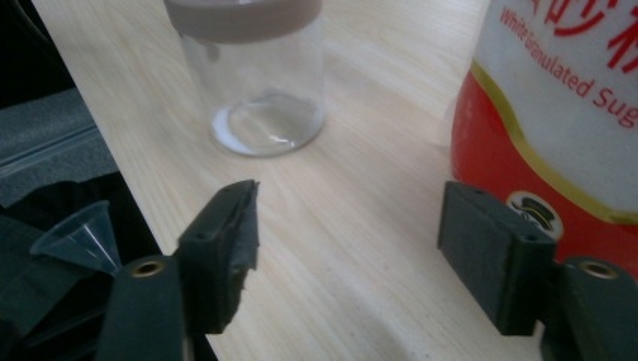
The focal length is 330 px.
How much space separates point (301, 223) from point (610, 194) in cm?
12.5

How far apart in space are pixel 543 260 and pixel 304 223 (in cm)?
12.1

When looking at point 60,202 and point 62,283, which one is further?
point 60,202

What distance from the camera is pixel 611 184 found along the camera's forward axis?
0.314 feet

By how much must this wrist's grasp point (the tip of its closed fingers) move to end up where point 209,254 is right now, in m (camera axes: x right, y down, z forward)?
(-0.031, 0.009, -0.044)

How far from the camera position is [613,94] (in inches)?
3.43

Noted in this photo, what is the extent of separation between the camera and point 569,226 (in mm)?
113

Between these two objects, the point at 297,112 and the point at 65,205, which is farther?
the point at 65,205

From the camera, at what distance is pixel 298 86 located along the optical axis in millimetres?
185

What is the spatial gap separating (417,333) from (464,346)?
0.74 inches

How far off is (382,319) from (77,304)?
22.5 centimetres

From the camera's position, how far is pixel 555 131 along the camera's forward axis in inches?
4.15

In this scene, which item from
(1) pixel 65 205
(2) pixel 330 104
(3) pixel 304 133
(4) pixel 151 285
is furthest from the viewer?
(1) pixel 65 205

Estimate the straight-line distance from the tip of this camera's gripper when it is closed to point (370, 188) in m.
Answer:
0.08

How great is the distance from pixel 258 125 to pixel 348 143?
6.0cm

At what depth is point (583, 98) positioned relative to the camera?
9.4cm

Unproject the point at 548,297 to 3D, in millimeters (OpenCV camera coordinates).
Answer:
(47, 24, 66)

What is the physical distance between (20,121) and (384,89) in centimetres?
158.0

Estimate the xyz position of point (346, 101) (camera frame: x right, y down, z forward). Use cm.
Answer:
(2.1, -5.9, 24.5)

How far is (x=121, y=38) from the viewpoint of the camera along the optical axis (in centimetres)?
32.8

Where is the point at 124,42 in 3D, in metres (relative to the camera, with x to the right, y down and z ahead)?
(-0.193, -0.137, 0.322)

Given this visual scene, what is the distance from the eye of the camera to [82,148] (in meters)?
1.16

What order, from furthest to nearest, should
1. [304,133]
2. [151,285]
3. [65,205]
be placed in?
[65,205] > [304,133] > [151,285]

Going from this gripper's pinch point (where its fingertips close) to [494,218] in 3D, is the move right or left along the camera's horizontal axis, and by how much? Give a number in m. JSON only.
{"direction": "right", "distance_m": 0.032}

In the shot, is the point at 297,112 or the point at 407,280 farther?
the point at 297,112

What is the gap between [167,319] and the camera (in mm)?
53

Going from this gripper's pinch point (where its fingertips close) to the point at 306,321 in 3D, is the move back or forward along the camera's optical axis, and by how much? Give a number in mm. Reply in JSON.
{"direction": "forward", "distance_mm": 29}
